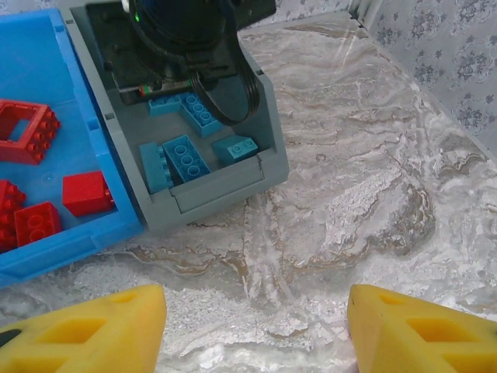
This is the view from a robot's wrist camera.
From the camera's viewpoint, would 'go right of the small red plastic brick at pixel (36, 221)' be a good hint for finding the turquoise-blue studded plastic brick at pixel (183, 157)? Yes.
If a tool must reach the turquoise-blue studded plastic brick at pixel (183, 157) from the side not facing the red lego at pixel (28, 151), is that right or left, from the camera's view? Right.
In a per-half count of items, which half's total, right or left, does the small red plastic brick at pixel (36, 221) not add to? Right.
